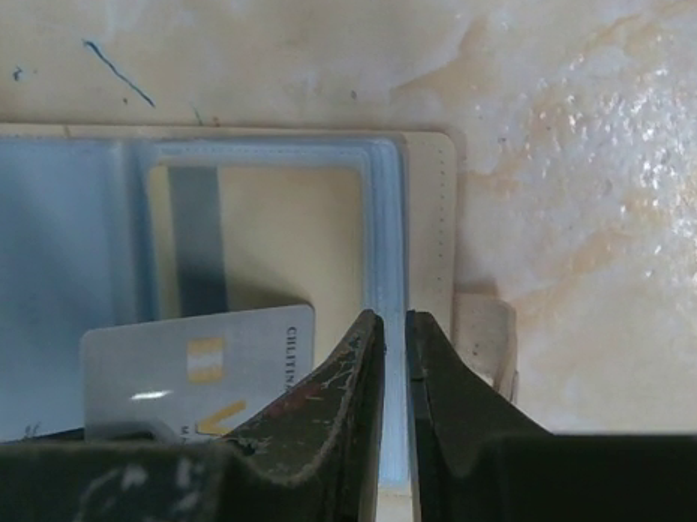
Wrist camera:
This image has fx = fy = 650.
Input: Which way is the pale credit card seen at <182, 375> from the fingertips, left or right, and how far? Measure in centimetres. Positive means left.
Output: +5.0
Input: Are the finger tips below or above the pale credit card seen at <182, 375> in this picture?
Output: above
